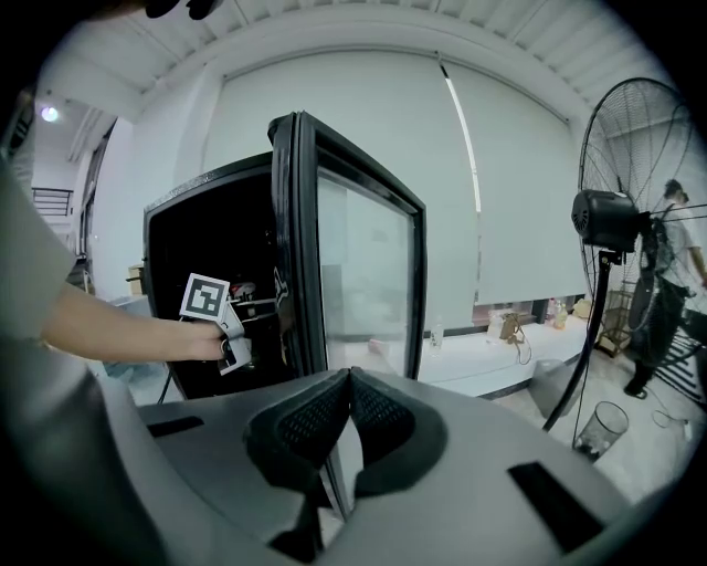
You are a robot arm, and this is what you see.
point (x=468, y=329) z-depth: 89 centimeters
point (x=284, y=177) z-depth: 12 centimeters
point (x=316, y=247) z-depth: 14 centimeters
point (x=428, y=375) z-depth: 64 centimeters
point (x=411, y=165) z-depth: 72 centimeters
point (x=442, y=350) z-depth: 79 centimeters
